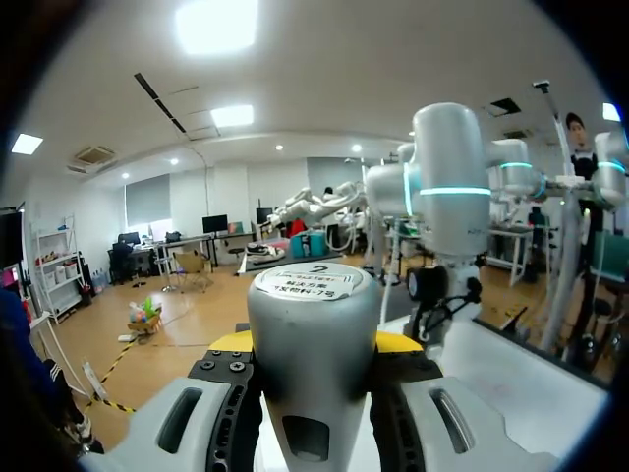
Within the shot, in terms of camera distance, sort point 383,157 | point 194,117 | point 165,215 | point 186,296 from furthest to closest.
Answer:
point 383,157 → point 165,215 → point 186,296 → point 194,117

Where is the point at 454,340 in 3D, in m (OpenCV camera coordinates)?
(0.334, 0.241, 0.396)

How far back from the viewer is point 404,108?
101.87 inches

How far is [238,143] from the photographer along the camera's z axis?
11.174 feet

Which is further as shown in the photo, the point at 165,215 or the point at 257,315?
the point at 165,215

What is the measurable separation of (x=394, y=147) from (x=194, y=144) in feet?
14.166

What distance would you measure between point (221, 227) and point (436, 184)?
15.225 ft

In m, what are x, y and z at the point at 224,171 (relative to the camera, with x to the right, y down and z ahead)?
(-2.225, -1.687, 4.313)

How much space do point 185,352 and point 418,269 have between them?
80.68 inches

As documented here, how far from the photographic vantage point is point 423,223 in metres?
0.245

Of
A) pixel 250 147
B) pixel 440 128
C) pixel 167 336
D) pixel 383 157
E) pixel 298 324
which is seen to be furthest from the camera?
pixel 383 157

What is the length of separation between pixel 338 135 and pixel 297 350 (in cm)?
429.0

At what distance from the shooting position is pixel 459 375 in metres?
0.284

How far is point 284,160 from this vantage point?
4.706 meters

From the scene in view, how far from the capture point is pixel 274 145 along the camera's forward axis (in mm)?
3863

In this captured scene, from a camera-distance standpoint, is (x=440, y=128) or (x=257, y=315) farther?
(x=440, y=128)

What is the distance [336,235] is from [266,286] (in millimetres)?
4420

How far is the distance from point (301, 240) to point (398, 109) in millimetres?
2776

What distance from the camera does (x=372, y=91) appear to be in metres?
2.186

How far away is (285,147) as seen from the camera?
4115 mm

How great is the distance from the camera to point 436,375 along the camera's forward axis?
0.183 ft

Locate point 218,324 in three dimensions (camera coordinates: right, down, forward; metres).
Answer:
(-1.117, 0.901, 1.988)

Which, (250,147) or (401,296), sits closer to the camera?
(401,296)
